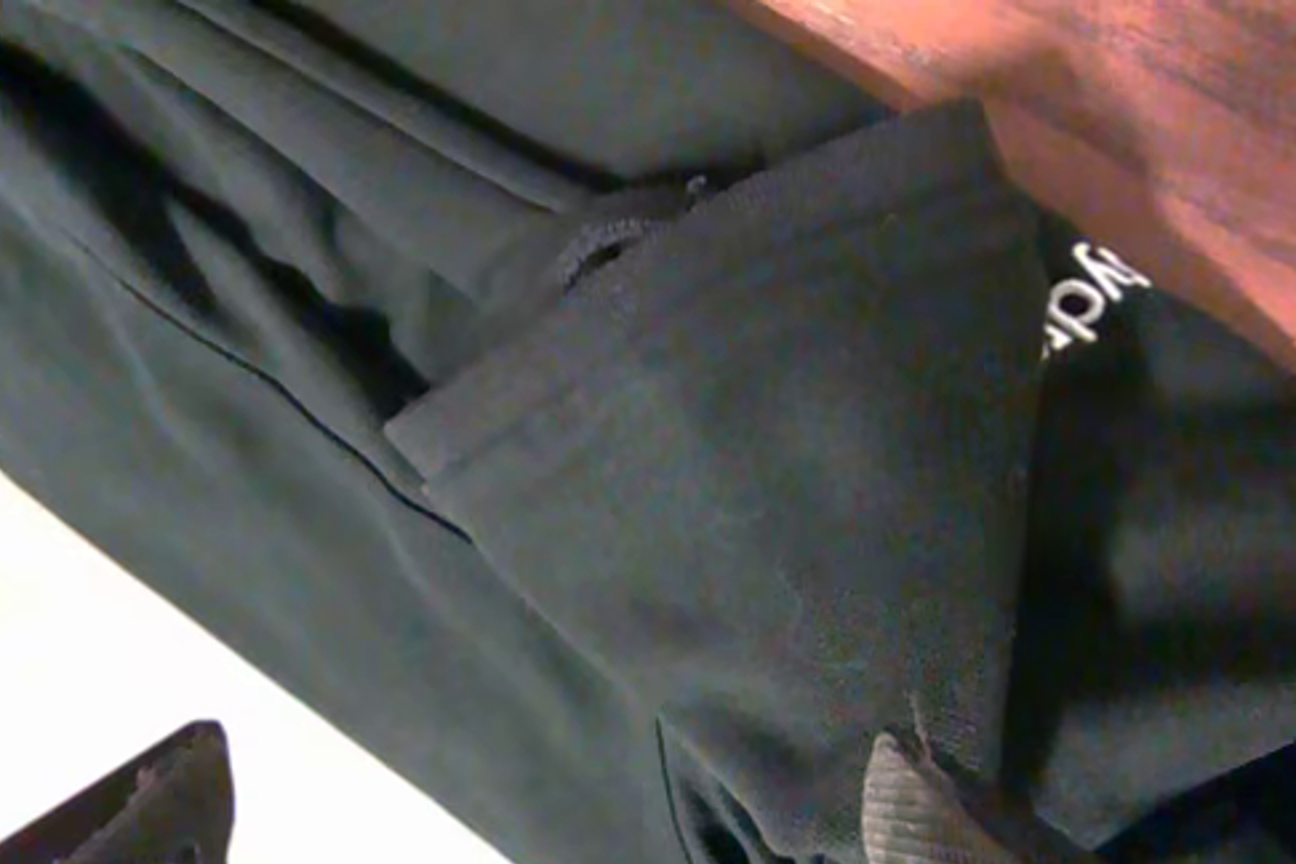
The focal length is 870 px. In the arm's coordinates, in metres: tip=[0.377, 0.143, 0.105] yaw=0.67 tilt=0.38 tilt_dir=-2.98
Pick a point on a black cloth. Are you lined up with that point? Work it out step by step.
Black cloth: pixel (774, 508)
Spot straight below the gripper: (677, 578)
Offset right in the image ≈ 0.017 m
Offset up in the image ≈ 0.015 m
Image right, in the arm's axes = (cos(yaw), sin(yaw)) = (cos(0.67), sin(0.67)) = (0.784, 0.621)
Image up, in the arm's axes = (-sin(yaw), cos(yaw)) = (-0.621, 0.784)
Move = offset right * image right + offset up * image up = 0.017 * (0.784, 0.621) + 0.015 * (-0.621, 0.784) = (0.004, 0.022) m
Goal = tip + move = (0.377, 0.143) + (0.004, 0.022) = (0.381, 0.165) m
Length of the move = sqrt(0.004^2 + 0.022^2) = 0.022 m
Lined up (within 0.02 m)? 0.022 >= 0.02, so no
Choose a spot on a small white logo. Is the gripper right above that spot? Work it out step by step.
Small white logo: pixel (1086, 289)
Spot straight below the gripper: (677, 578)
Offset right in the image ≈ 0.067 m
Offset up in the image ≈ 0.052 m
Image right, in the arm's axes = (cos(yaw), sin(yaw)) = (cos(0.67), sin(0.67)) = (0.784, 0.621)
Image up, in the arm's axes = (-sin(yaw), cos(yaw)) = (-0.621, 0.784)
Move = offset right * image right + offset up * image up = 0.067 * (0.784, 0.621) + 0.052 * (-0.621, 0.784) = (0.020, 0.082) m
Goal = tip + move = (0.377, 0.143) + (0.020, 0.082) = (0.397, 0.225) m
Length of the move = sqrt(0.020^2 + 0.082^2) = 0.084 m
Lined up (within 0.02 m)? 0.084 >= 0.02, so no
